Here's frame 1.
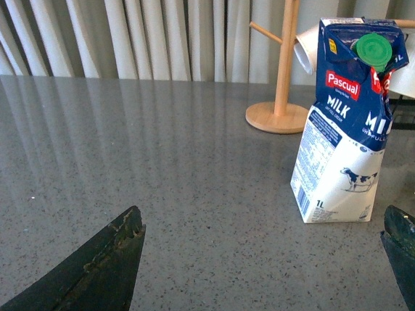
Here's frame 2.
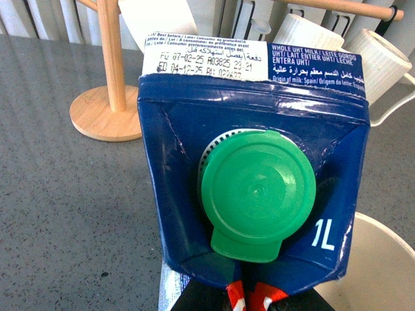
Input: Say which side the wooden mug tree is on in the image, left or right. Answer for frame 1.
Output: Right.
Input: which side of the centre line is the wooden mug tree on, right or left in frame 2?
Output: Left.
